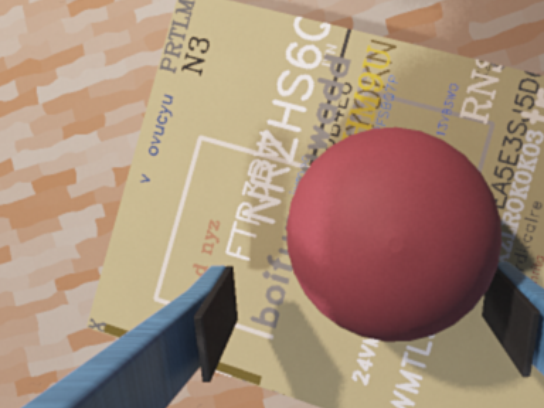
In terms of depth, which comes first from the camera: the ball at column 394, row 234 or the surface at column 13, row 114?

the ball at column 394, row 234

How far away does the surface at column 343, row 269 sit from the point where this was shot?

8.5 cm

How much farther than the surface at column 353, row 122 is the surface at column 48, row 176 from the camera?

8.2 cm

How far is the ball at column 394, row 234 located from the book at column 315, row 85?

9.3 cm

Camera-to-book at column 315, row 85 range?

15.0 cm

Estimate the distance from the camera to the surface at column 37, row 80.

22.8 cm

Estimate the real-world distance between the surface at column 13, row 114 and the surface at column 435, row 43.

23.6 cm

